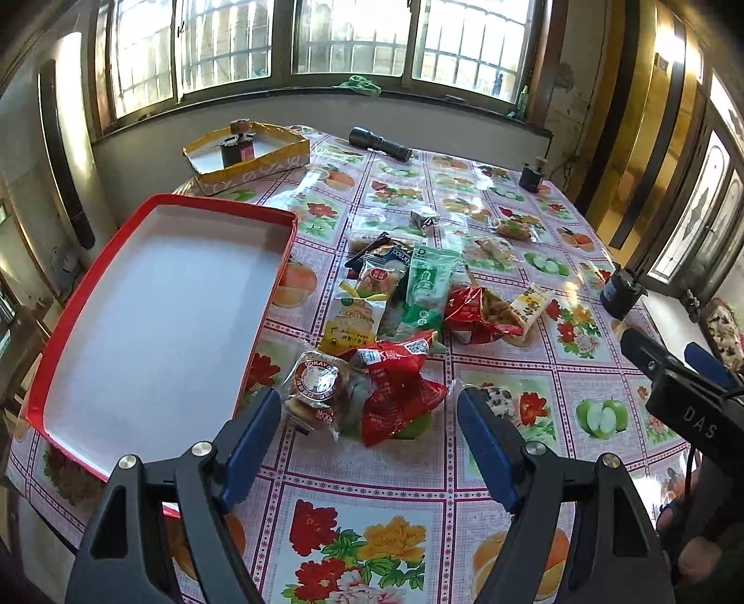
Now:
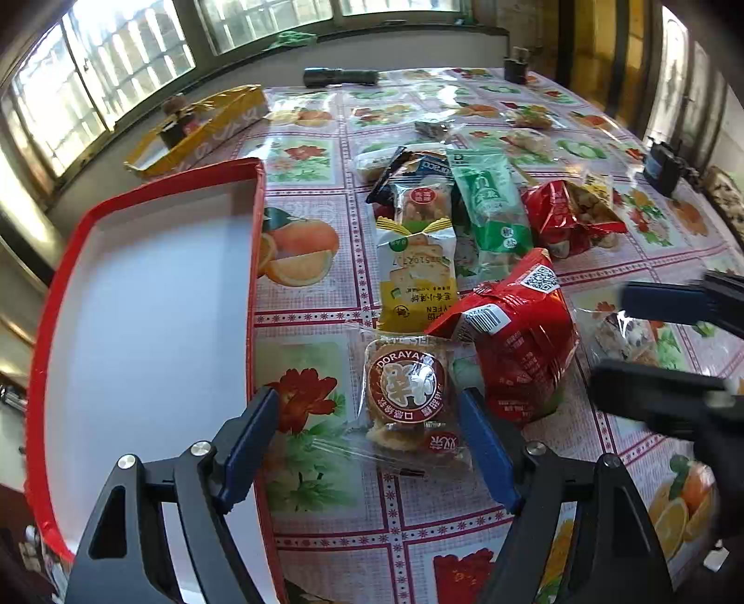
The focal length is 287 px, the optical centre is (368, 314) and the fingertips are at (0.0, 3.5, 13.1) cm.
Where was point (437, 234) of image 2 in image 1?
[373, 302]
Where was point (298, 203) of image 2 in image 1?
[300, 250]
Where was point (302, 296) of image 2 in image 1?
[279, 313]
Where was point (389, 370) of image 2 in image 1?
[310, 369]
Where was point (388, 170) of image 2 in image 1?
[368, 248]
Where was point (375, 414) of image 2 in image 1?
[292, 388]
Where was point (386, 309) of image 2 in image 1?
[325, 338]
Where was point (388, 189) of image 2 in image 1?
[361, 261]
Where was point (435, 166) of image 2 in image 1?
[401, 254]
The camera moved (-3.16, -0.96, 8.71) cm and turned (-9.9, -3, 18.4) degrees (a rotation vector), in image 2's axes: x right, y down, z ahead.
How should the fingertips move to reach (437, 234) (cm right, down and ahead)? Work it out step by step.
In image 1: (373, 302)
Lens distortion: small
With the camera's turn undone = (373, 302) rotated by (9.9, 3, -18.4) degrees = (376, 249)
Parallax in x = 376 - 437 = -61 px
Pixels from centre = 376 - 368 = 8 px
Depth = (focal length * move right - pixels from centre * move ahead) / parallax = (287 * (-3.16) - 8 * 8.71) / (-61) = (-906.92 - 69.68) / (-61) = -976.6 / (-61) = 16.0 cm
Right of the camera ~ 4.0 cm
Down from the camera ~ -4.7 cm
Offset = (right, down, depth) - fingertips = (4.0, -4.7, 16.0) - (0.0, 3.5, 13.1) = (4.0, -8.2, 2.9) cm
Would the fingertips close on that exact spot? no
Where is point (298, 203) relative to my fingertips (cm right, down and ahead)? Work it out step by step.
In image 1: (300, 250)
Lens distortion: too large to triangulate
Estimated depth ~ 21.4 cm
Right of the camera ~ -5.6 cm
Down from the camera ~ -8.9 cm
Offset = (right, down, depth) - fingertips = (-5.6, -8.9, 21.4) - (0.0, 3.5, 13.1) = (-5.6, -12.4, 8.3) cm
Would the fingertips close on that exact spot? no
